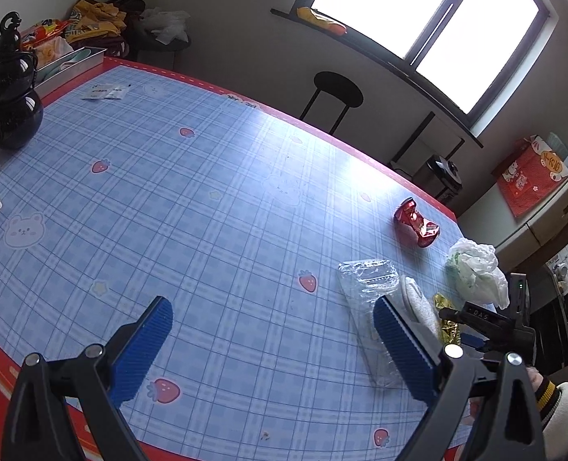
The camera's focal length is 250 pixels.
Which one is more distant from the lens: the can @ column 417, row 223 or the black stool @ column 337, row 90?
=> Looks like the black stool.
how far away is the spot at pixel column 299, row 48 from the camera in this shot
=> 0.996 m.
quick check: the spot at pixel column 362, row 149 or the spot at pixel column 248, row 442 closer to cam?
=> The spot at pixel column 248, row 442, by the look of it.
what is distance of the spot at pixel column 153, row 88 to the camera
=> Its depth is about 0.428 m.
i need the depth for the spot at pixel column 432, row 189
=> Roughly 1.227 m.
